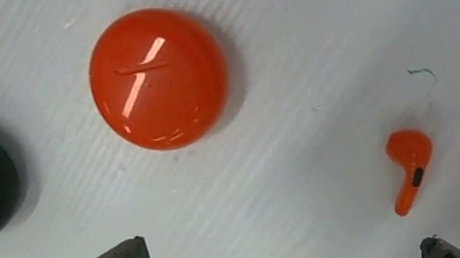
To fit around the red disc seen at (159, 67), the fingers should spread five centimetres.
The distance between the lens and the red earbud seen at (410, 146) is nineteen centimetres.
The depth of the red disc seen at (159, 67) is eighteen centimetres.
